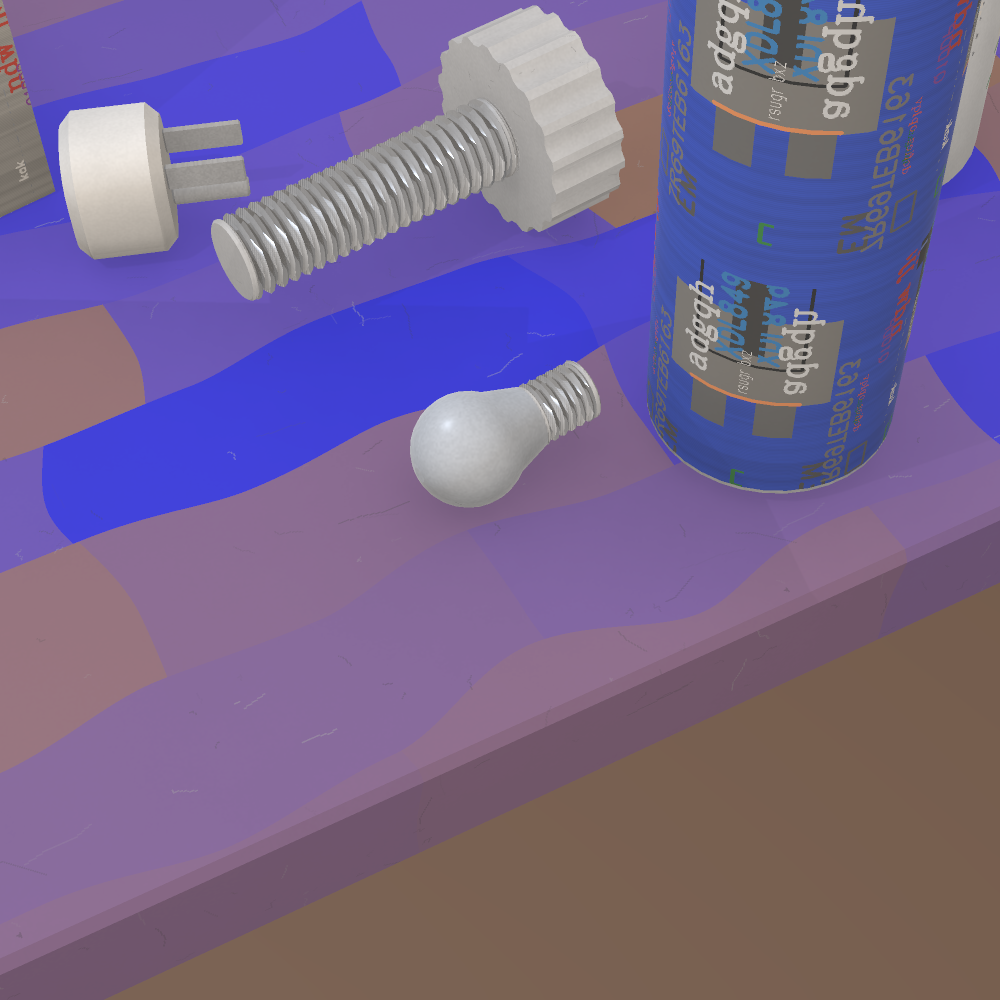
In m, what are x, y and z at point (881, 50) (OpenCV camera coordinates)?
(0.061, -0.072, 0.304)

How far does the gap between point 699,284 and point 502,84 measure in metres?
0.089

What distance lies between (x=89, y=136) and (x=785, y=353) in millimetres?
169

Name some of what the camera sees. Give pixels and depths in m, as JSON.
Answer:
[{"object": "charger", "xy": [139, 176], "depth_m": 0.422}, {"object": "bolt", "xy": [488, 137], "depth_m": 0.425}]

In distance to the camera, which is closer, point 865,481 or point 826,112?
point 826,112

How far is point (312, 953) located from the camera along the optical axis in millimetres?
1007

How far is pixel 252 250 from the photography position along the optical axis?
405 millimetres

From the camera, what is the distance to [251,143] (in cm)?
47.1

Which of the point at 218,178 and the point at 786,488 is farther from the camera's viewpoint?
the point at 218,178

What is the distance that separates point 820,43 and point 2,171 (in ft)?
0.730

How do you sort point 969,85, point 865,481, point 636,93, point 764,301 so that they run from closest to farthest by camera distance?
point 764,301 < point 865,481 < point 969,85 < point 636,93

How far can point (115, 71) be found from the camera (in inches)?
19.27

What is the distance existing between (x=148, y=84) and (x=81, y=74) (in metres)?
0.019

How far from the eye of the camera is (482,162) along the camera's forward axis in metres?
0.426

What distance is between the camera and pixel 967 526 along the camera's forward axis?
0.392 meters

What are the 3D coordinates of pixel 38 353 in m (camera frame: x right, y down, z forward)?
(-0.105, -0.033, 0.428)

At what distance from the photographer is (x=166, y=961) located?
36.1cm

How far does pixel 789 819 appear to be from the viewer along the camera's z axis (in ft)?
3.446
